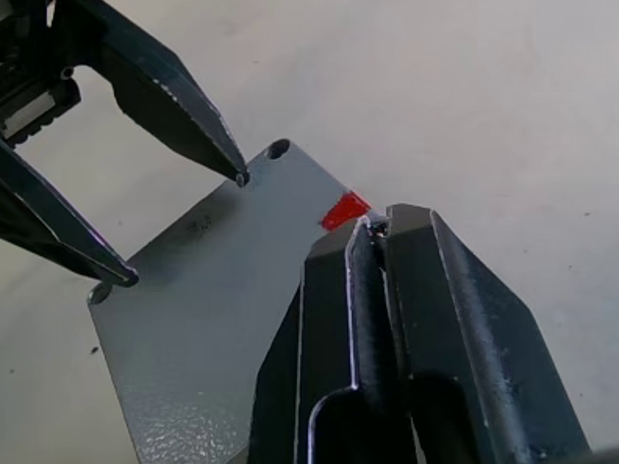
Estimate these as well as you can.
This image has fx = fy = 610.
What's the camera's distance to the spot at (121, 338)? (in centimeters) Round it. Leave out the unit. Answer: 15
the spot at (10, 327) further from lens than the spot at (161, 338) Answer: Yes.
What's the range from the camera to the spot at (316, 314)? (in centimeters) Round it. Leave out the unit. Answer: 7
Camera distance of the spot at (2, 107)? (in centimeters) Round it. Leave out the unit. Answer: 17
